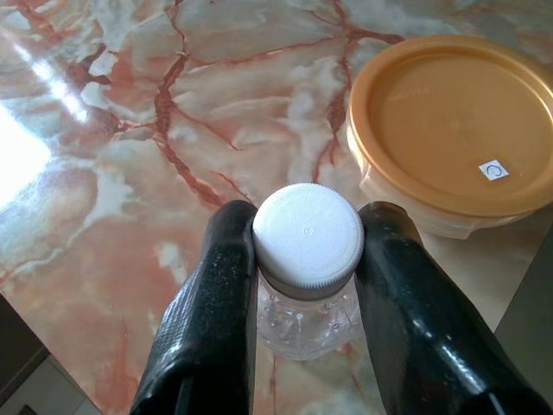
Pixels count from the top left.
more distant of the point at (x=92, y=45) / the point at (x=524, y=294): The point at (x=92, y=45).
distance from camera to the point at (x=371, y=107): 20.1 cm.
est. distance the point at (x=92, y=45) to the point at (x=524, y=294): 39.4 cm.
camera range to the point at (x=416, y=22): 31.5 cm.
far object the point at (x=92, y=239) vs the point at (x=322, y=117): The point at (x=322, y=117).
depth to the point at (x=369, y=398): 18.9 cm.
